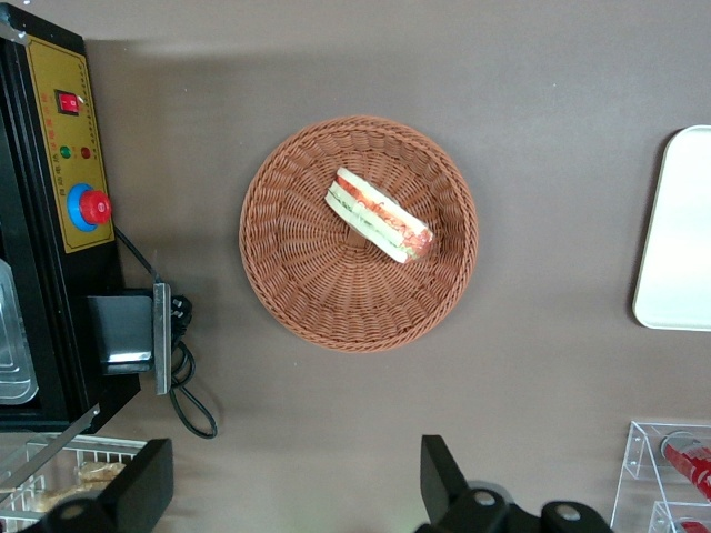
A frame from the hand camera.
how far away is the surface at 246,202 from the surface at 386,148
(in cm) 18.3
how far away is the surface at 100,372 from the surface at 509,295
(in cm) 55.1
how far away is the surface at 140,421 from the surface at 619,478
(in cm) 74.0
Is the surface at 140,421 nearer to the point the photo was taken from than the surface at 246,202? nope
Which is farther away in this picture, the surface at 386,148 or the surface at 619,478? surface at 619,478
